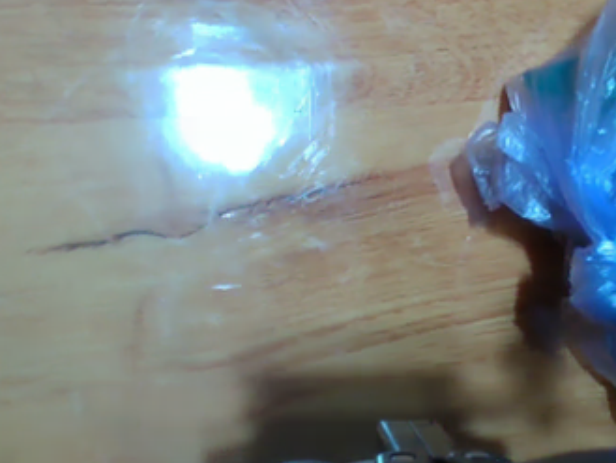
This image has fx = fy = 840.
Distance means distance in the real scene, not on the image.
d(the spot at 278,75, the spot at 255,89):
12 millimetres
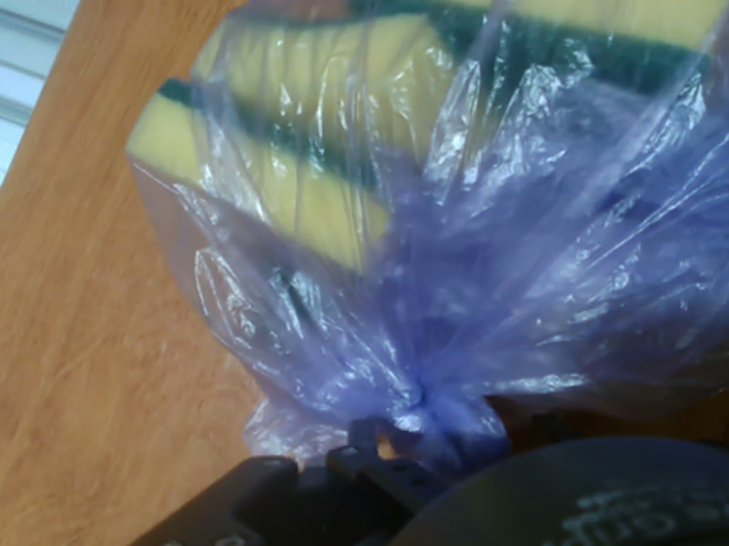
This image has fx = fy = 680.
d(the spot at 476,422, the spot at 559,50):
104 millimetres
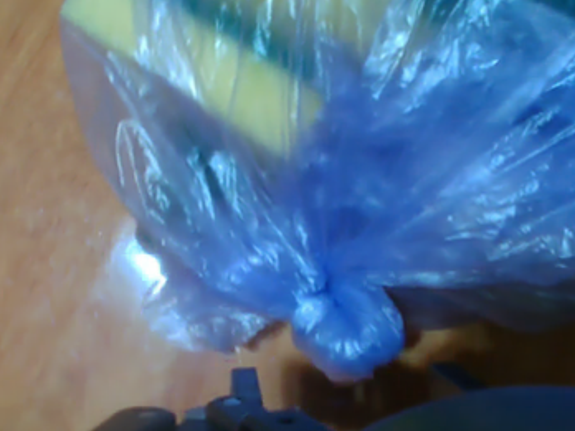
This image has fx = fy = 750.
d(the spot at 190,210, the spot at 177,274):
29 millimetres
